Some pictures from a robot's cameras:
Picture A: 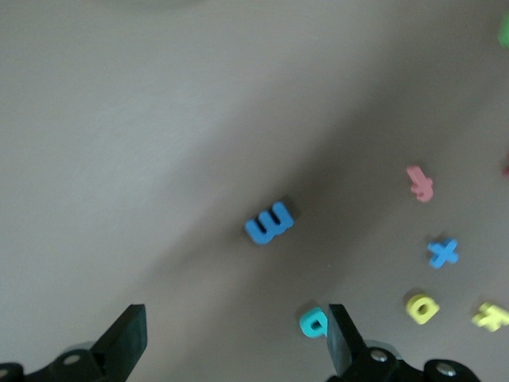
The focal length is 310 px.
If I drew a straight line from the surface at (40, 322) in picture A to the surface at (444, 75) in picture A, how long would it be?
roughly 15.7 inches
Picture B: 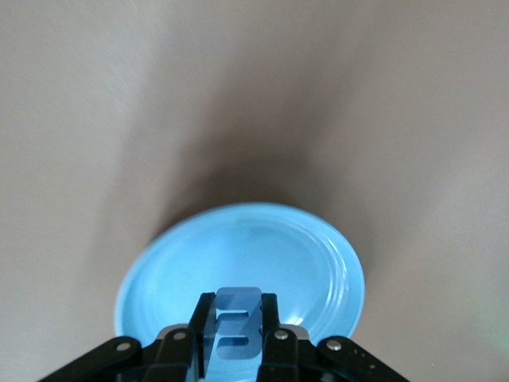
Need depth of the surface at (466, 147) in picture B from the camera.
roughly 10.0 inches
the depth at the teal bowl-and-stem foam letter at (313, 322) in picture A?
roughly 11.1 inches
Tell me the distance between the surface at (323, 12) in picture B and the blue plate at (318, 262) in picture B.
roughly 7.3 inches
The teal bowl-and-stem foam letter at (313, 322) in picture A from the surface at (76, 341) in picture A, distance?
roughly 8.2 inches
